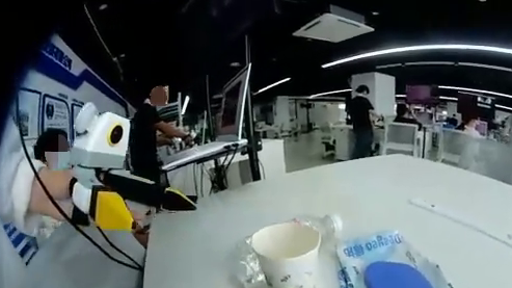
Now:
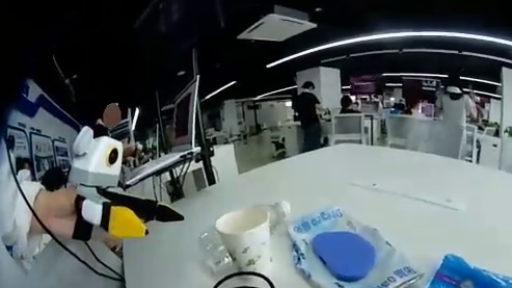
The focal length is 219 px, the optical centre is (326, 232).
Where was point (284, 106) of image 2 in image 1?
[337, 108]
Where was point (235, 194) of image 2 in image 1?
[280, 196]
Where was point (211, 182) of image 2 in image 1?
[255, 177]
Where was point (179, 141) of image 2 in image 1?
[225, 131]
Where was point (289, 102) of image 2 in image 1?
[342, 104]
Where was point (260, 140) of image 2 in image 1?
[310, 139]
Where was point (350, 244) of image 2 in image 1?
[408, 282]
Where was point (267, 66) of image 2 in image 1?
[322, 66]
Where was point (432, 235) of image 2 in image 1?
[494, 279]
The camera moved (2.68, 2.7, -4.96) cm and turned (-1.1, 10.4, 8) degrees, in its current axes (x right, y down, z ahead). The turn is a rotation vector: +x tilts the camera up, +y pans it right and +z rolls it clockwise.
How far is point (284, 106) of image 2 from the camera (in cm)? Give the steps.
Same point in image 1: (337, 108)
Lens distortion: too large to triangulate
Depth by eye ≈ 443.7 cm
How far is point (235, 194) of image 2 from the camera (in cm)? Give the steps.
Same point in image 1: (280, 196)
Lens distortion: too large to triangulate
Depth by eye ≈ 58.0 cm
